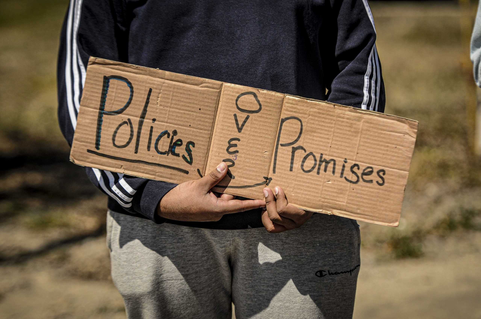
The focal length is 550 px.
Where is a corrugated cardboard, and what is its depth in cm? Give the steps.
Pixel: (243, 141)
Edge pixels: (80, 107), (407, 172)
Size in the image = sqrt((407 - 80)^2 + (172 - 107)^2) = 333 px
Real size: about 55.0 cm
Depth = focal length * real size / size in the image = 550 * 55.0 / 333 = 90.8 cm
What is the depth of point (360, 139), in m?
0.899
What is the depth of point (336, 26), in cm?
98.7
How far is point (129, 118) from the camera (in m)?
0.898
